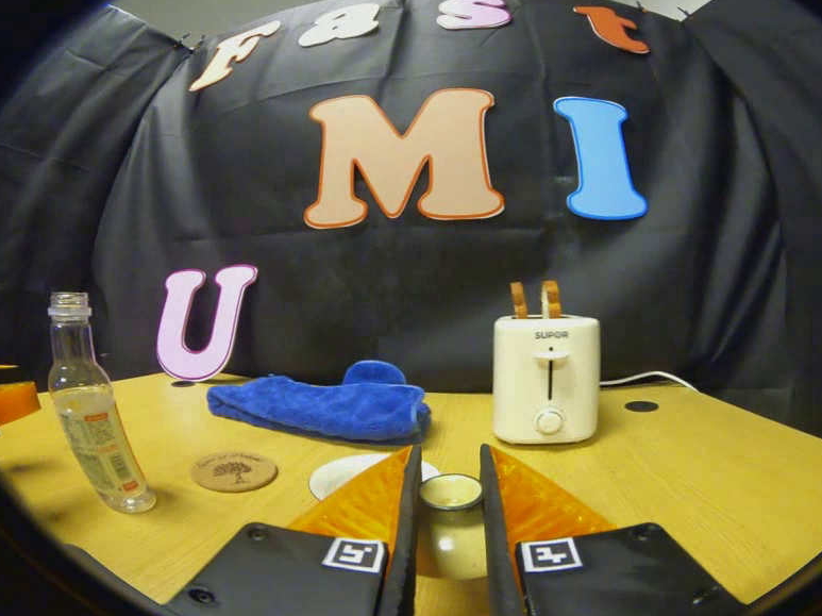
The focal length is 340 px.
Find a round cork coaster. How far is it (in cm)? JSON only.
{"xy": [234, 471], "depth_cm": 25.0}
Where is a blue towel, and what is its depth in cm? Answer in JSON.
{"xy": [322, 405], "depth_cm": 42.9}
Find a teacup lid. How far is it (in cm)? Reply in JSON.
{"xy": [451, 494], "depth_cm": 11.3}
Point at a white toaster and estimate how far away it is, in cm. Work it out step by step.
Pixel: (546, 378)
Opposite edges: (493, 377), (599, 377)
Span in the image = 599 - 493 = 106 px
True span ~ 12.4 cm
Depth = focal length * true span / span in the image = 340 * 12.4 / 106 = 39.8 cm
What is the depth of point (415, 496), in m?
0.10
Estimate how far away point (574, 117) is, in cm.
58.6
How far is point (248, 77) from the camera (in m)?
0.62
